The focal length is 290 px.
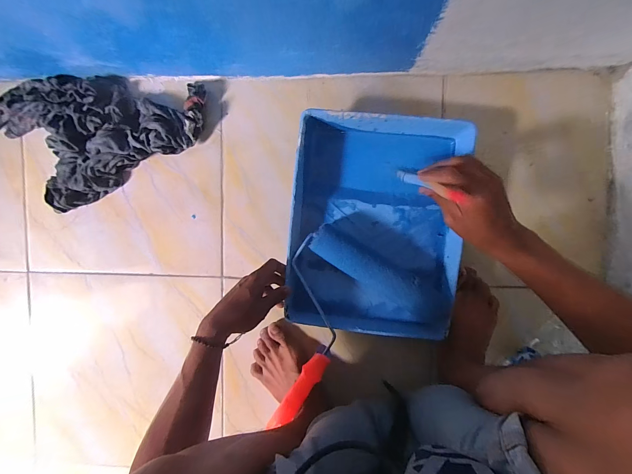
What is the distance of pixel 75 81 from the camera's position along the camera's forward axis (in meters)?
0.509

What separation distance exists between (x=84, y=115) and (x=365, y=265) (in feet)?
1.789

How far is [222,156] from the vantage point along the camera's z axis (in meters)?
0.540

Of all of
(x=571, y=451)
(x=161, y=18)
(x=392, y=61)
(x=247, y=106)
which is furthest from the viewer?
(x=247, y=106)

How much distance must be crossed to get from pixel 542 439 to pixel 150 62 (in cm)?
67.8

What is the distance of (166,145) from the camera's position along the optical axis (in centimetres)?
50.6

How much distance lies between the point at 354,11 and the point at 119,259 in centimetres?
58.3

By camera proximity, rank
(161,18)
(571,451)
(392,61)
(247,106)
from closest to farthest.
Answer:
1. (571,451)
2. (161,18)
3. (392,61)
4. (247,106)

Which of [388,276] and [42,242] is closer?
[388,276]

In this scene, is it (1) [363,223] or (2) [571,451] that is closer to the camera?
(2) [571,451]

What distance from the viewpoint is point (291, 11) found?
1.199 feet

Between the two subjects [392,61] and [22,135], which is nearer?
[392,61]

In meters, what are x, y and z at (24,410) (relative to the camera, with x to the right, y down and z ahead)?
(-0.793, 0.473, 0.789)

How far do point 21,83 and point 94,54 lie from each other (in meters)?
0.195

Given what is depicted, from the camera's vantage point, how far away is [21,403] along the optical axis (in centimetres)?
77.9

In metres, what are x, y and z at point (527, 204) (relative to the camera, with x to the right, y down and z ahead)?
(0.374, -0.058, 0.513)

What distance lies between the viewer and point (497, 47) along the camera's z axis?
41.9 centimetres

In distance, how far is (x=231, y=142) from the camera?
0.535 metres

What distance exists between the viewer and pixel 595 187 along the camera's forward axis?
49.0 cm

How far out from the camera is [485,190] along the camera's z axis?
345 mm

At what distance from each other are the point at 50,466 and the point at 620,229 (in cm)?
148.9

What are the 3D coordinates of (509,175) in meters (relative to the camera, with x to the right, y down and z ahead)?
(0.346, -0.110, 0.518)

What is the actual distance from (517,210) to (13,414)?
1.296m
